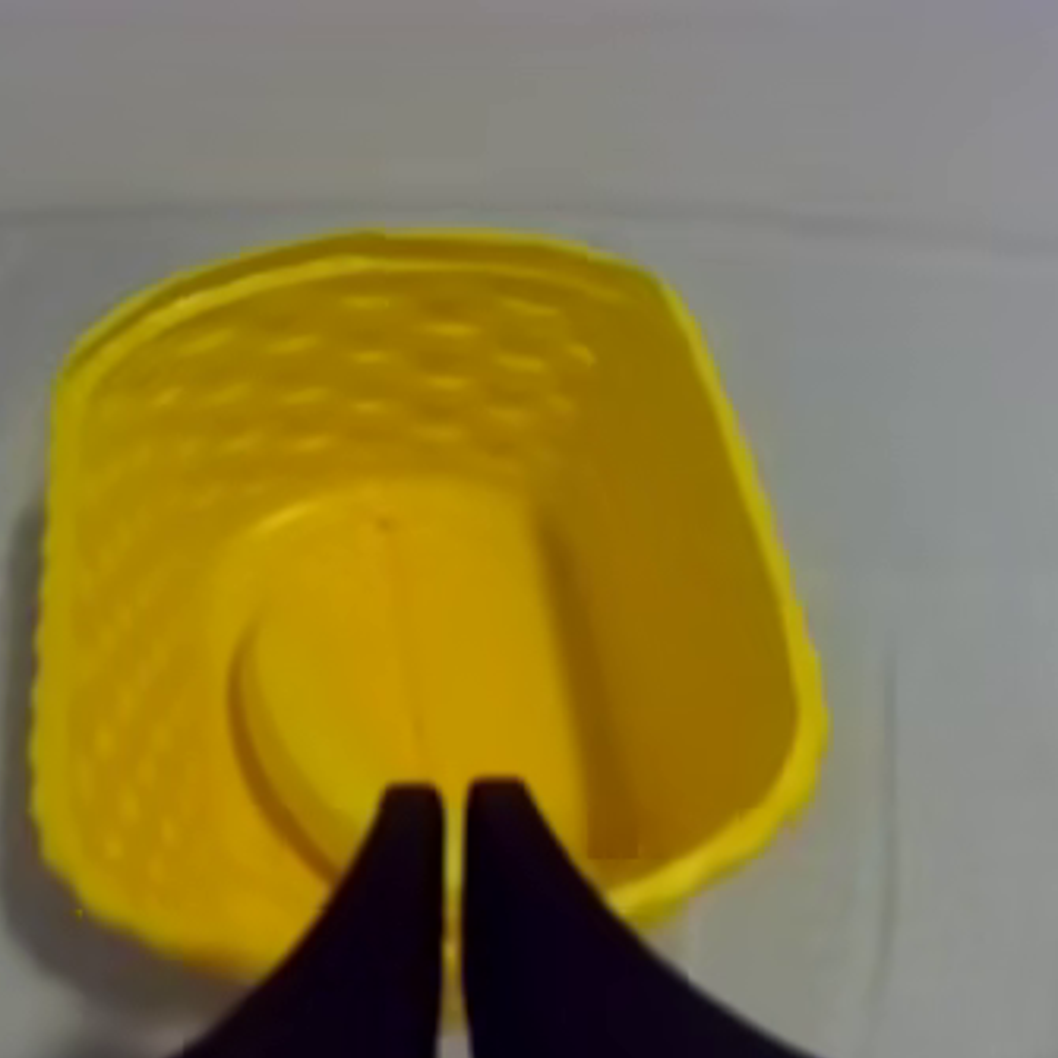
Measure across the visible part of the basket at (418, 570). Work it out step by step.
Physical size: about 19.2 cm
Edge pixels: (40, 642), (772, 538)
Size in the image = sqrt((772 - 40)^2 + (642 - 538)^2) = 739 px
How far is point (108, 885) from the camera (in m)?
0.261
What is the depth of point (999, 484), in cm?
48.3
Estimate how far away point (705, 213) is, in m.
0.578
